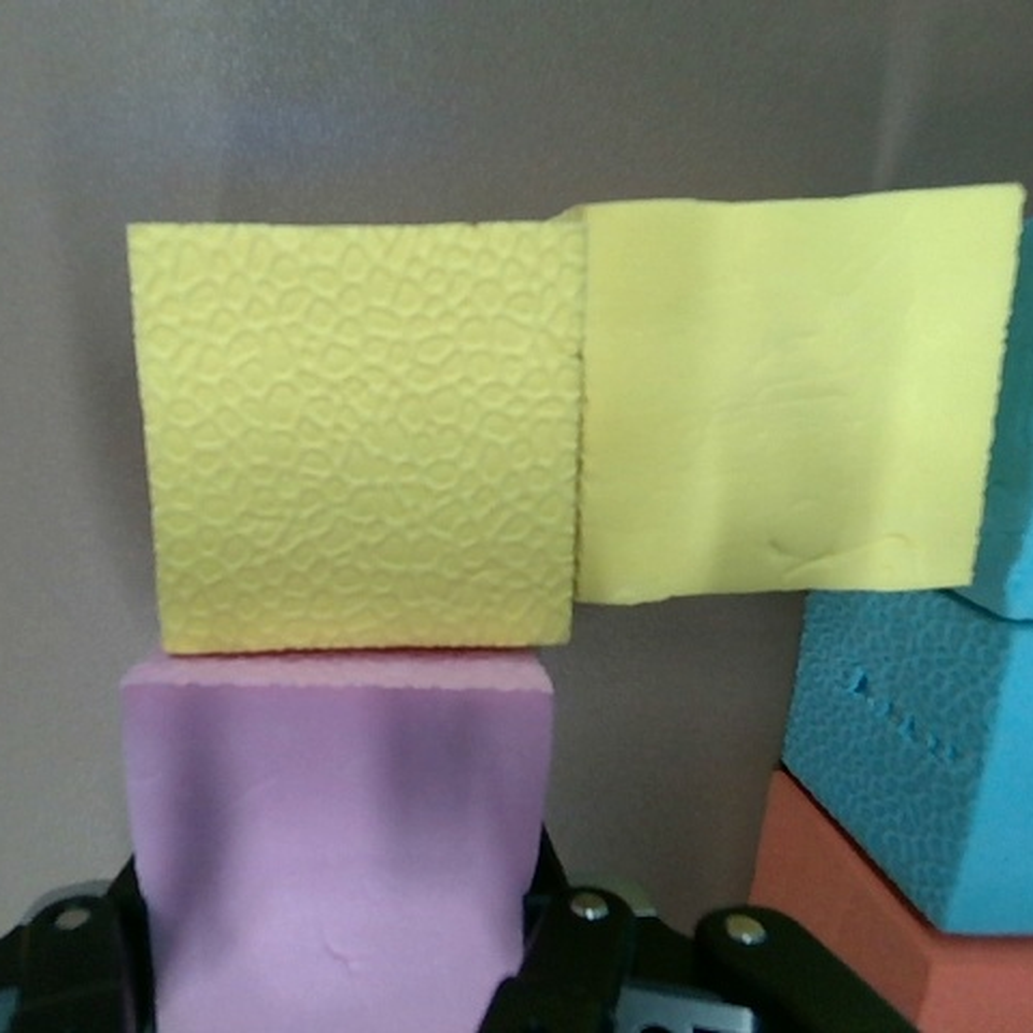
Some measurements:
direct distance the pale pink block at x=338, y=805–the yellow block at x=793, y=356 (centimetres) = 9
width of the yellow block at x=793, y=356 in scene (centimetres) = 6
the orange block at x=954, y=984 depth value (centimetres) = 14
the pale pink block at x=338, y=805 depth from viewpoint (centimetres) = 12
